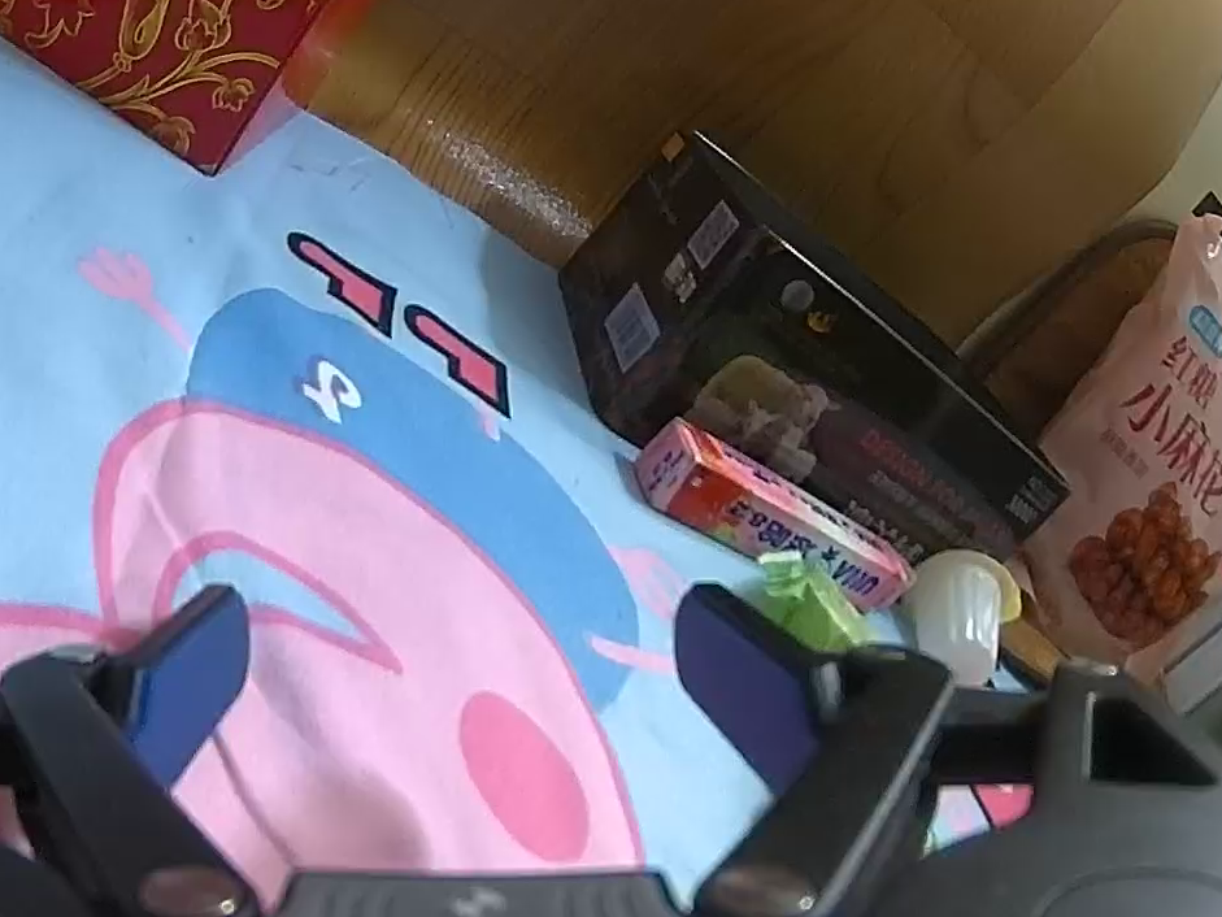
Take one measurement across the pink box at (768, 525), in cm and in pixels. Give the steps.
Real span ≈ 2.7 cm
Edge pixels: (750, 556), (793, 486)
Apparent span = √((793 - 750)² + (556 - 486)²) = 82 px
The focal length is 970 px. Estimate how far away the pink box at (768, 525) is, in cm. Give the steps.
Depth = focal length × real span / apparent span = 970 × 2.7 / 82 = 31.9 cm
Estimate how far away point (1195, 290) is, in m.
0.404
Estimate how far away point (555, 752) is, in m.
0.189
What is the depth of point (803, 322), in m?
0.300
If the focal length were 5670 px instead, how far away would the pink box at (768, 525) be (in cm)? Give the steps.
Depth = focal length × real span / apparent span = 5670 × 2.7 / 82 = 186.7 cm
